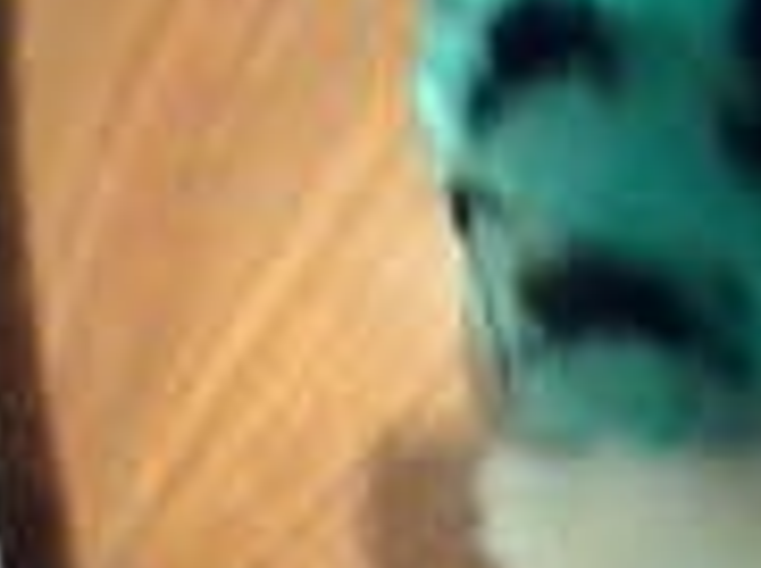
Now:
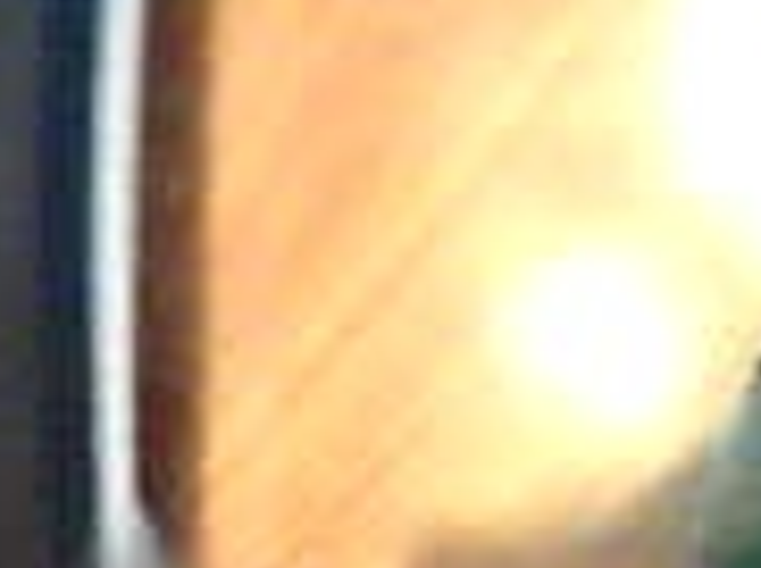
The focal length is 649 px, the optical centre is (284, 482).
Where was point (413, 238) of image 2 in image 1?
[228, 350]
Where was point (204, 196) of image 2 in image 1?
[34, 305]
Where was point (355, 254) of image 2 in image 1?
[176, 367]
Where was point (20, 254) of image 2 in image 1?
out of view
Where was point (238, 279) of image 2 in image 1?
[76, 390]
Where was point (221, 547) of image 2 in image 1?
out of view
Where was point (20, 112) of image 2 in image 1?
out of view
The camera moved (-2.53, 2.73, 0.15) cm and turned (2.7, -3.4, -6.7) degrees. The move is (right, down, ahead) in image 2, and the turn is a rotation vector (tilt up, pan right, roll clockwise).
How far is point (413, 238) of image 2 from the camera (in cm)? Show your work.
Same point in image 1: (228, 350)
Lens distortion: too large to triangulate
Estimated depth ≈ 11.8 cm
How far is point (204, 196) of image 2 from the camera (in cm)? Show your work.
Same point in image 1: (34, 305)
Lens distortion: too large to triangulate
Estimated depth ≈ 14.4 cm
